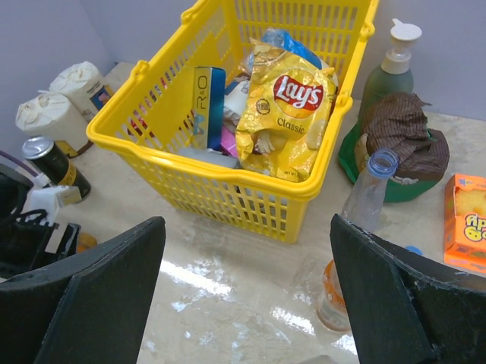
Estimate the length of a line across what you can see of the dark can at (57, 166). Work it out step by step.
True span ≈ 15.0 cm
Edge pixels: (28, 140), (88, 193)
Apparent span = sqrt((88 - 28)^2 + (193 - 140)^2) = 80 px
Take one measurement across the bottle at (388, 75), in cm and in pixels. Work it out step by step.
True span ≈ 7.5 cm
Edge pixels: (374, 70), (413, 84)
Apparent span = sqrt((413 - 374)^2 + (84 - 70)^2) = 41 px
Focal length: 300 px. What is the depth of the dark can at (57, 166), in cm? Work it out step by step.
Distance from the camera = focal length * true span / apparent span = 300 * 15.0 / 80 = 56.2 cm
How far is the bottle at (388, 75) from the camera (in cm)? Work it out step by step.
Distance from the camera = focal length * true span / apparent span = 300 * 7.5 / 41 = 54.9 cm
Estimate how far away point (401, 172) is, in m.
0.451
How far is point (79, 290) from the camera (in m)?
0.075
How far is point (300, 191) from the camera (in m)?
0.303
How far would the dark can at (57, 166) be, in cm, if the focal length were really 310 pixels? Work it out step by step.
Distance from the camera = focal length * true span / apparent span = 310 * 15.0 / 80 = 58.1 cm
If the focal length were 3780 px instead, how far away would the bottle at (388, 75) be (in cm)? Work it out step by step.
Distance from the camera = focal length * true span / apparent span = 3780 * 7.5 / 41 = 691.5 cm
